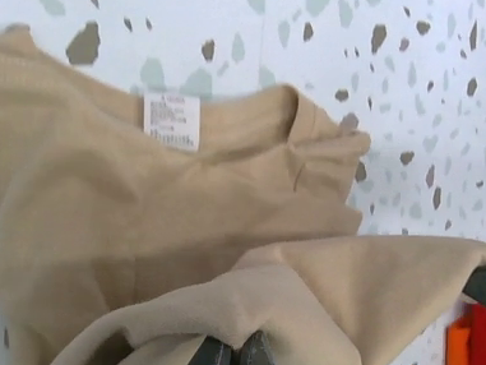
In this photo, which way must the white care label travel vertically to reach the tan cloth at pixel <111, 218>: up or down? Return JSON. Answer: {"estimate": "down"}
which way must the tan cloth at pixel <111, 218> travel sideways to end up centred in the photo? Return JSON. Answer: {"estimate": "right"}
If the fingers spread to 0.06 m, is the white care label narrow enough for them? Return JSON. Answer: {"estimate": true}
